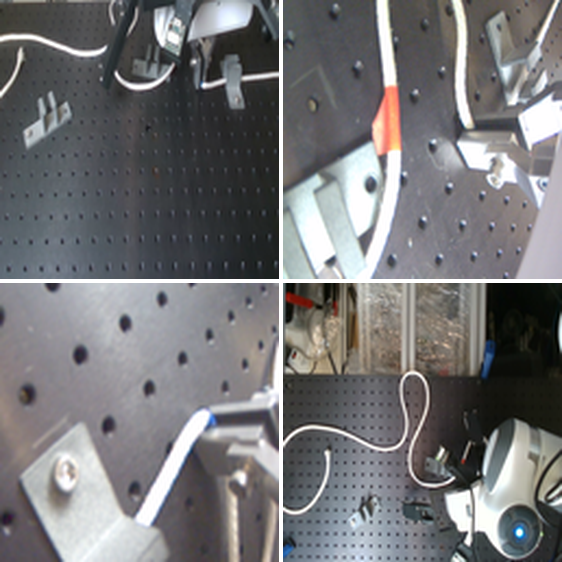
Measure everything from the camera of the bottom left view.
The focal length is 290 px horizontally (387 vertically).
Q: Tell me by how much the spot at (227, 320) is farther from the camera than the spot at (1, 468).
A: approximately 0.075 m
Q: the depth at the grey metal clip at (96, 529)?
A: approximately 0.112 m
Q: Tell me the distance from the viewpoint to the spot at (68, 443).
A: approximately 0.107 m
